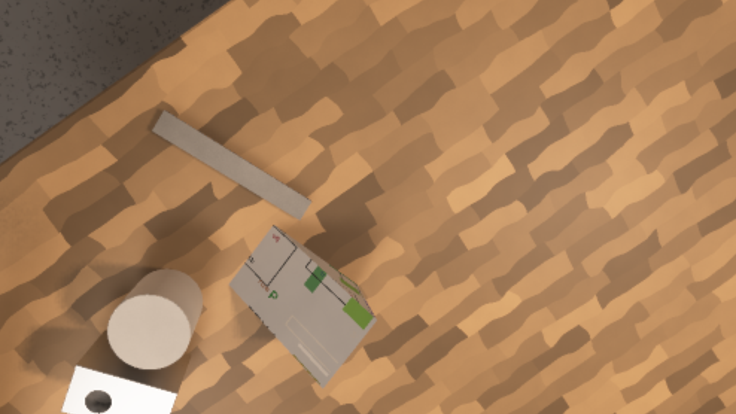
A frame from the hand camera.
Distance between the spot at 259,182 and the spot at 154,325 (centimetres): 11.8
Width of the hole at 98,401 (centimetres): 1.6
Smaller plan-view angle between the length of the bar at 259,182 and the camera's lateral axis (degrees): 33
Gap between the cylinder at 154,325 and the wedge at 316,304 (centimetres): 2.0
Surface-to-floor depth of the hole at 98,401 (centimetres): 1.3
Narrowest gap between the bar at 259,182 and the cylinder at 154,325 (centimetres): 7.7
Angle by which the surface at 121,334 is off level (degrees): 0
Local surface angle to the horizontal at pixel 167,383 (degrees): 88
